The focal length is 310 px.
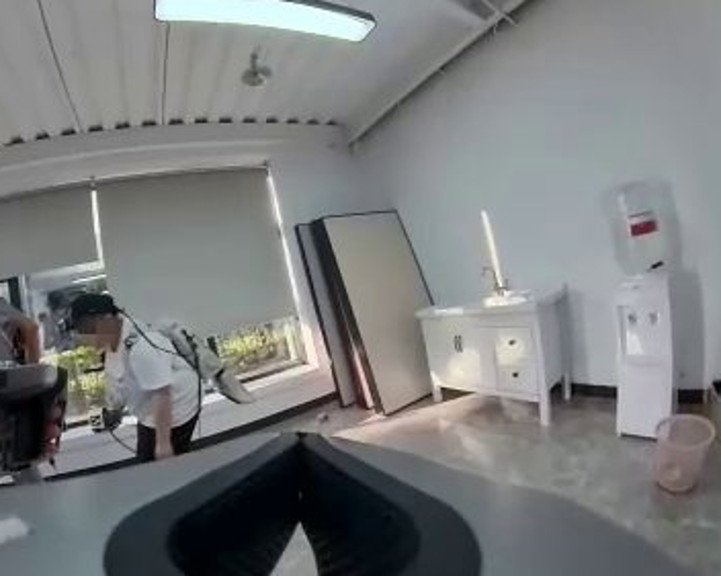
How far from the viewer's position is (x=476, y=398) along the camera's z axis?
2593 millimetres

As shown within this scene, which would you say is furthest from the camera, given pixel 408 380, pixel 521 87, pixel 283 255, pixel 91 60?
pixel 283 255

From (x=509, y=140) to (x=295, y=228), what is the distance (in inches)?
81.76

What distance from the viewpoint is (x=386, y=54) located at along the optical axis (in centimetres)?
233.4

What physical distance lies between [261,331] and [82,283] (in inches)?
70.78

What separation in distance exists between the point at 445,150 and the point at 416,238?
922 mm

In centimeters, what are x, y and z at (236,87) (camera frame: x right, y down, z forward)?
(-101.2, -173.9, 224.5)

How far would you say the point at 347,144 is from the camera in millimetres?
3588

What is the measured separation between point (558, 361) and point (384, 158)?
257.8cm

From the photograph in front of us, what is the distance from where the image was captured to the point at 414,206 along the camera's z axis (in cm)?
315.9

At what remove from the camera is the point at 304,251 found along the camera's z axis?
3045 millimetres

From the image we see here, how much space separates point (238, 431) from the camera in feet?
8.397

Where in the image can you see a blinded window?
(134, 247)

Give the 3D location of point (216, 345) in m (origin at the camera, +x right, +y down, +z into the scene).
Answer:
(-1.409, 0.578, 2.824)

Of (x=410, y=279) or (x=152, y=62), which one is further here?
(x=410, y=279)

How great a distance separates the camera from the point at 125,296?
91.49 inches

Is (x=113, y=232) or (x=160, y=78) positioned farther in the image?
(x=113, y=232)

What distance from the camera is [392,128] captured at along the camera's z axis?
314.1 centimetres
